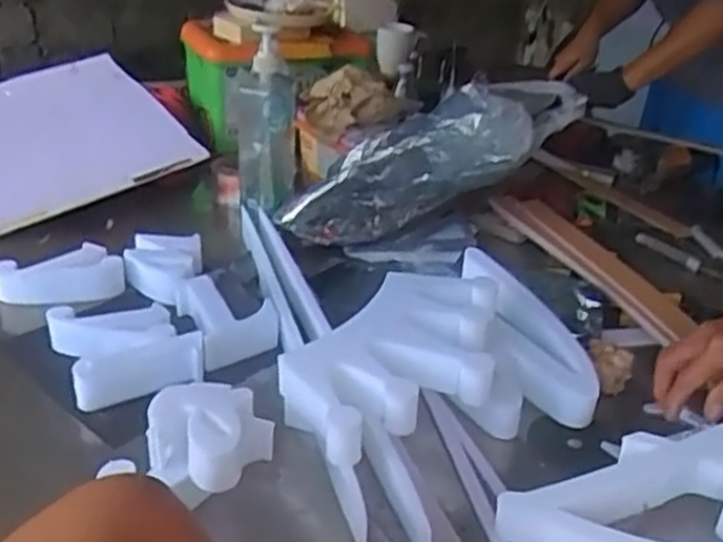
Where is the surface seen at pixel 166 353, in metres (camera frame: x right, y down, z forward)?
(-0.199, 0.084, 0.832)

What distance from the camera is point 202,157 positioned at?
3.974ft

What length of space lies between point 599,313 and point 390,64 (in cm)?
131.5

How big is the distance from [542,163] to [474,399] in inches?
31.14

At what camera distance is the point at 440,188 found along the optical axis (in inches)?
41.39

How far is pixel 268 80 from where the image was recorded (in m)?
1.14

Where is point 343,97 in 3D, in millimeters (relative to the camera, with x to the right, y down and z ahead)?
(-28, -267, 1239)

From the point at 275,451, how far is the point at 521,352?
278 millimetres

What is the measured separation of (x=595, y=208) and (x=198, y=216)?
0.64 metres

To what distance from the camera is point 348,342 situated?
78.0cm

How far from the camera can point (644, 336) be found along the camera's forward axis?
37.27 inches

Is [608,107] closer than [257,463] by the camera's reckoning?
No

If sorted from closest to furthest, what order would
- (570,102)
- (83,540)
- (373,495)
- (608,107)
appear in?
1. (83,540)
2. (373,495)
3. (570,102)
4. (608,107)

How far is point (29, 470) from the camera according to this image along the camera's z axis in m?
0.73

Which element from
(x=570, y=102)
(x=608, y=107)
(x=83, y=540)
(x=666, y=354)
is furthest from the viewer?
(x=608, y=107)

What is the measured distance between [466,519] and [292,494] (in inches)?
6.03

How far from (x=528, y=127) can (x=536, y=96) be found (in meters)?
0.05

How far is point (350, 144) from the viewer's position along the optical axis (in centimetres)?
121.5

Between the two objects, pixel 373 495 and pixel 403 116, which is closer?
pixel 373 495

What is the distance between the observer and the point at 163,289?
0.97 m

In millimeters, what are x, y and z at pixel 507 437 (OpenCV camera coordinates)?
(141, 162, 778)

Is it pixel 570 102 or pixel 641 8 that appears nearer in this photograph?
pixel 570 102

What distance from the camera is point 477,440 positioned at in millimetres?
800
